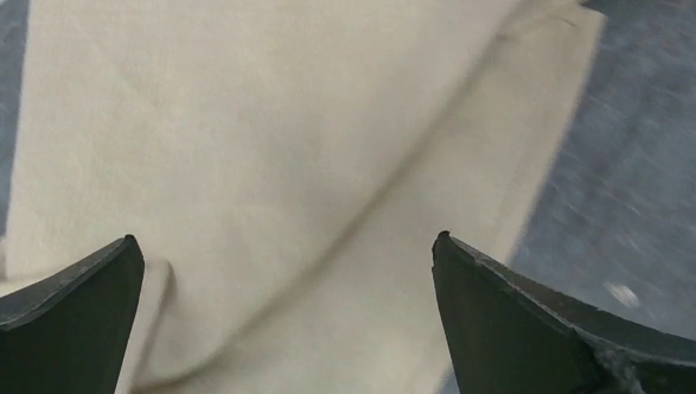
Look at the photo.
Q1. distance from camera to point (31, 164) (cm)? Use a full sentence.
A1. The camera is separated from point (31, 164) by 28.5 centimeters.

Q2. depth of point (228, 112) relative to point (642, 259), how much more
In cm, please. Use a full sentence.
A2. Along the viewing axis, point (228, 112) lies beyond point (642, 259) by 5.3 centimeters.

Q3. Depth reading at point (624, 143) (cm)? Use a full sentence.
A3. From the viewpoint of this photo, point (624, 143) is 23.6 centimeters away.

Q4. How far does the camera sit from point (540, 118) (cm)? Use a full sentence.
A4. Point (540, 118) is at a depth of 24.6 centimeters.

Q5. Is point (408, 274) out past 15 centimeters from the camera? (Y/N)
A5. Y.

